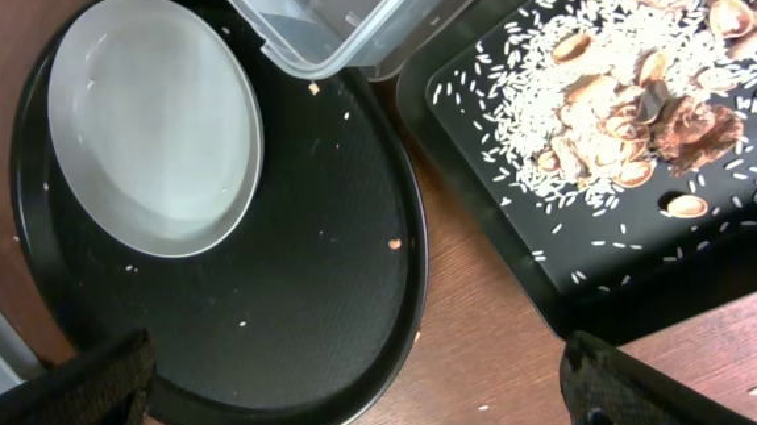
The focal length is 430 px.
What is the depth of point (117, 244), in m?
0.368
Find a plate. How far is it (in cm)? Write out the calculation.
Location: (156, 115)
Edge pixels: (94, 5), (214, 244)
Apparent span = √((214 − 94)² + (244 − 5)²) = 267 px
Physical span ≈ 19.0 cm
Distance = focal length × physical span / apparent span = 430 × 19.0 / 267 = 30.6 cm
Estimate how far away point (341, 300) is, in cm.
31.0
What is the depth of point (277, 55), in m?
0.201
